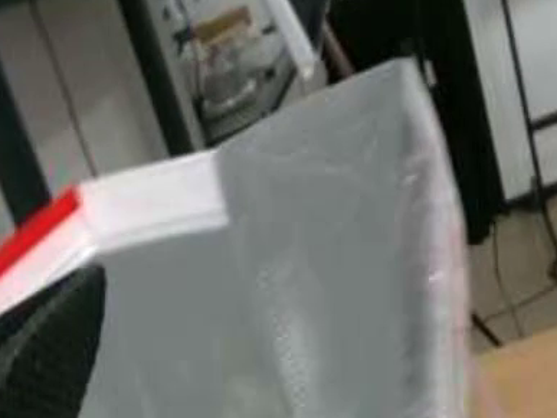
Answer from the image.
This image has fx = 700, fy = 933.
### How far is the spot at (x=231, y=224) from me, looking through this camera?
Judging by eye, the spot at (x=231, y=224) is 36.8 centimeters from the camera.

### How far is the spot at (x=81, y=90) from me, looking through this camera?
Judging by eye, the spot at (x=81, y=90) is 108.7 centimeters from the camera.

### How far is the spot at (x=494, y=228) from me, looking through this camera?
Judging by eye, the spot at (x=494, y=228) is 272.1 centimeters from the camera.

### How far is the spot at (x=170, y=366) from me, looking through this camera?
Judging by eye, the spot at (x=170, y=366) is 38.2 centimeters from the camera.

